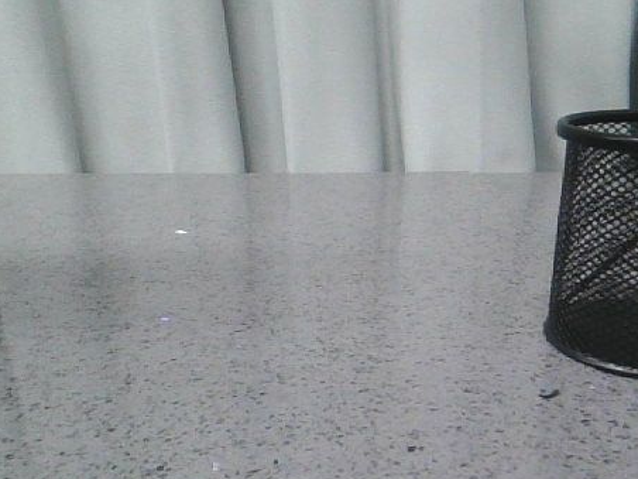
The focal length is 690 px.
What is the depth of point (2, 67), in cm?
63.3
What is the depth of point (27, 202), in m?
0.68
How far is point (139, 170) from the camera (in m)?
0.71
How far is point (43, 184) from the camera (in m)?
0.67
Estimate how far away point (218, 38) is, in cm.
63.2
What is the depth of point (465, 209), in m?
0.68
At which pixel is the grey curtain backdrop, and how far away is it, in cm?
(14, 85), 63.7 cm
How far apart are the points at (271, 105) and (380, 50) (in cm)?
12.1
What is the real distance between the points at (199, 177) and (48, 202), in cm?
15.5
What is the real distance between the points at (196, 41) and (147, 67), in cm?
8.4
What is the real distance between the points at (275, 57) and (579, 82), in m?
0.29
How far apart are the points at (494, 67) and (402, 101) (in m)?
0.09
